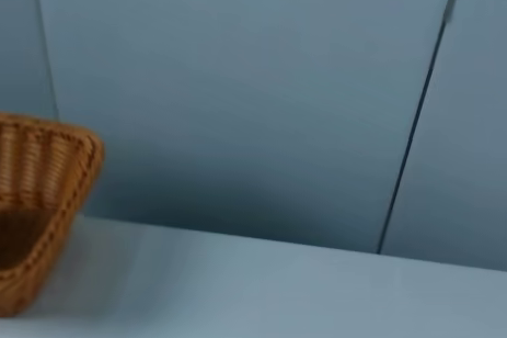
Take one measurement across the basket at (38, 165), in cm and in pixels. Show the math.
True span ≈ 14.8 cm
Edges: (41, 120), (41, 286)
Span in the image = 286 − 120 = 166 px
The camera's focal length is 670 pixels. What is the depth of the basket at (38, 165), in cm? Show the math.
Distance = focal length × true span ÷ span in the image = 670 × 14.8 ÷ 166 = 59.7 cm
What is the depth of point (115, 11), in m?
0.603
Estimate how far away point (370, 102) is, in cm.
64.9
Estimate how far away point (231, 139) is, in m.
0.699
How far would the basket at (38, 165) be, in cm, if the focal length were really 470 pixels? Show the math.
Distance = focal length × true span ÷ span in the image = 470 × 14.8 ÷ 166 = 41.9 cm
